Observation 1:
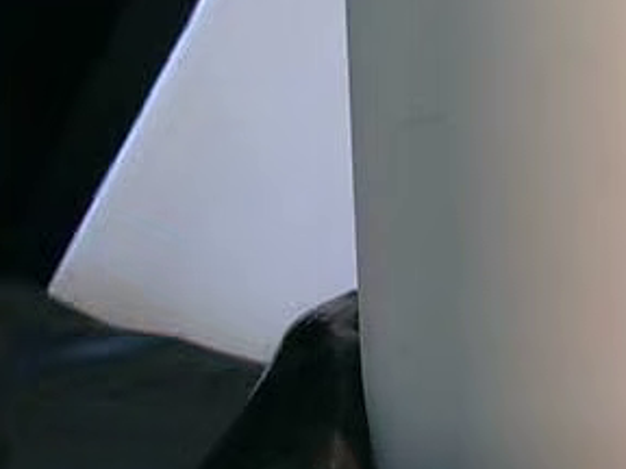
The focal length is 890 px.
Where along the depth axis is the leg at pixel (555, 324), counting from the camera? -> 0.06 meters.
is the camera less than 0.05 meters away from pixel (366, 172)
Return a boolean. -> False
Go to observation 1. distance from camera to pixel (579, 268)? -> 0.06 meters.
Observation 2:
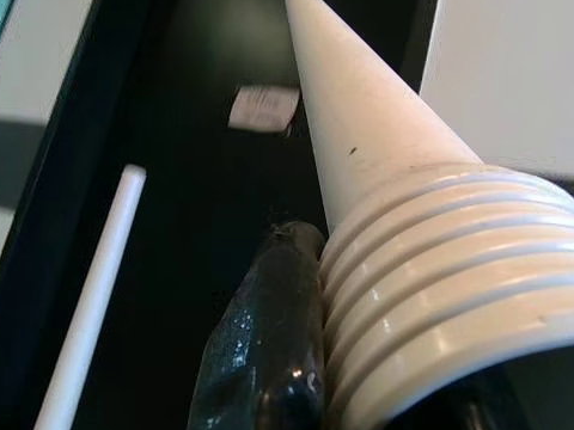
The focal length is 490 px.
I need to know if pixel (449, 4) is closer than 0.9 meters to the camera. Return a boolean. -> True
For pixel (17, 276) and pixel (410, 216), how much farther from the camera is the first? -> 0.95 meters.
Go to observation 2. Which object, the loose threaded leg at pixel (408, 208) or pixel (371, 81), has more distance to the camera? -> Pixel (371, 81).
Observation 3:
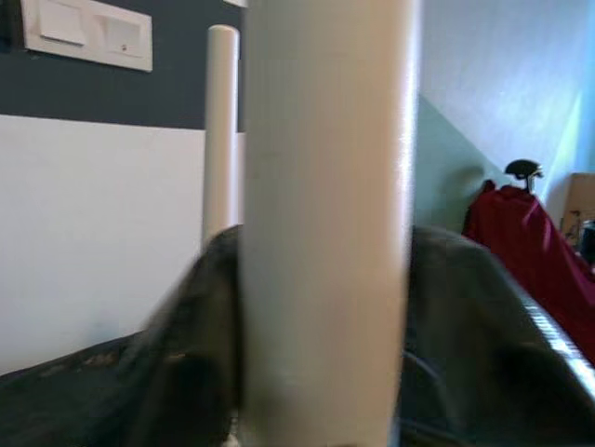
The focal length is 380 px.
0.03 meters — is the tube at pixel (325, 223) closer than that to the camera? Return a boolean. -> False
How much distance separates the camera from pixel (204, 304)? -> 0.06 meters.
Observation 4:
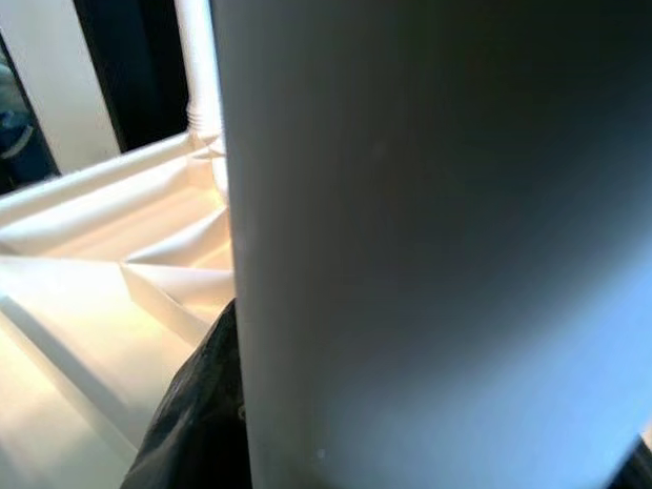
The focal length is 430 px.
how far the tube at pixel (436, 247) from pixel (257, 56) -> 0.03 meters.
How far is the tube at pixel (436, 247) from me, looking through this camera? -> 0.05 meters.
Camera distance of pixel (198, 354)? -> 0.07 meters.
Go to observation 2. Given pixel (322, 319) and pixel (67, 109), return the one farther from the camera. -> Pixel (67, 109).
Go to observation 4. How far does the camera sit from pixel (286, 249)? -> 0.05 meters.
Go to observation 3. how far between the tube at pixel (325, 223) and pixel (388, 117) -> 0.02 meters.
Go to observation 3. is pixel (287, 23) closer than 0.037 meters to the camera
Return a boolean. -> False
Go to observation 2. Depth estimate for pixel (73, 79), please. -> 1.01 meters.
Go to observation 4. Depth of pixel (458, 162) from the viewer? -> 0.05 meters.
